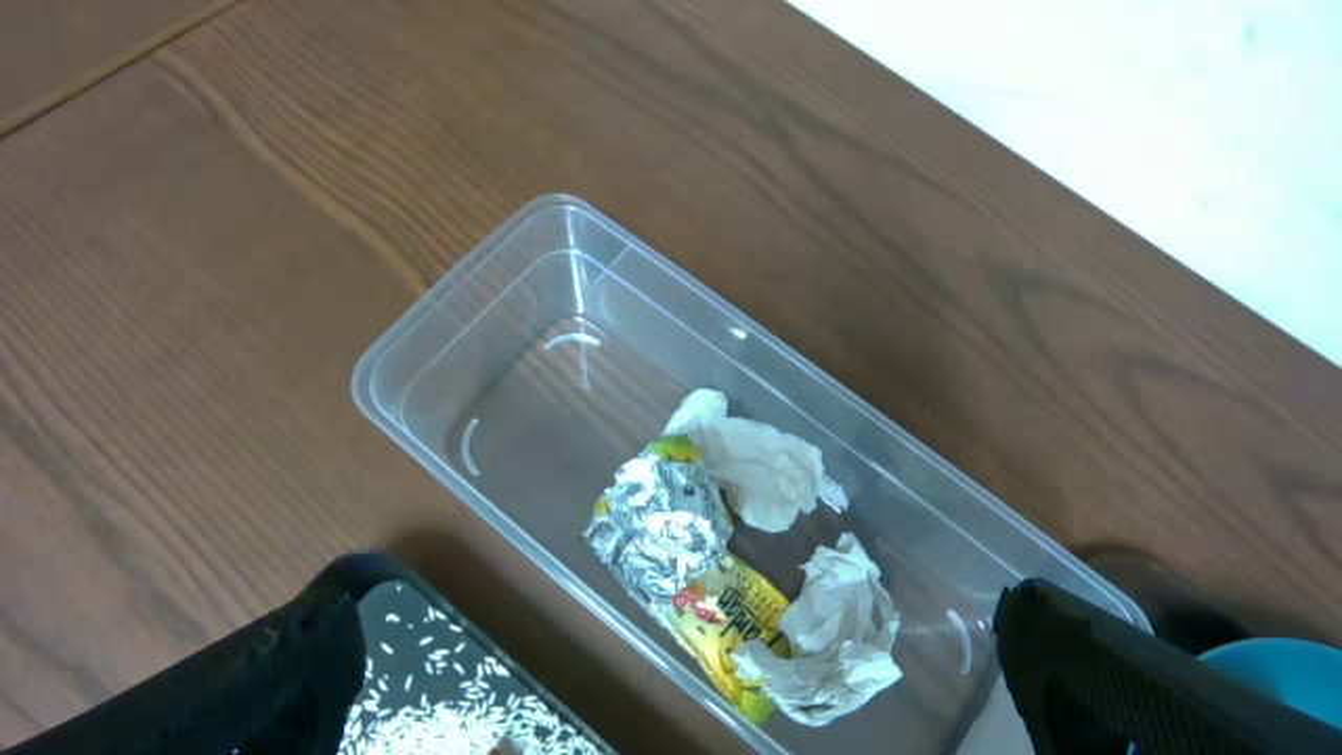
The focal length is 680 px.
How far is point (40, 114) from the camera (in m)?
0.41
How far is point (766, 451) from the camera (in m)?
0.34
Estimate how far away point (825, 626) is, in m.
0.32
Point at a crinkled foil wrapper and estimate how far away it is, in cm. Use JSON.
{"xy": [659, 531], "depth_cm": 31.5}
